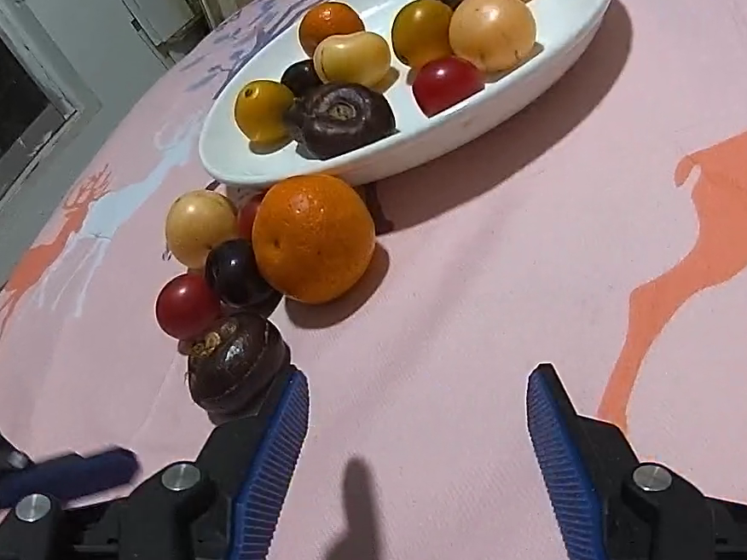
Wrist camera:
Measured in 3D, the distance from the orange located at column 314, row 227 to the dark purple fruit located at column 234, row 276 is 2 inches.
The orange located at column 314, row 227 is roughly 2 inches across.
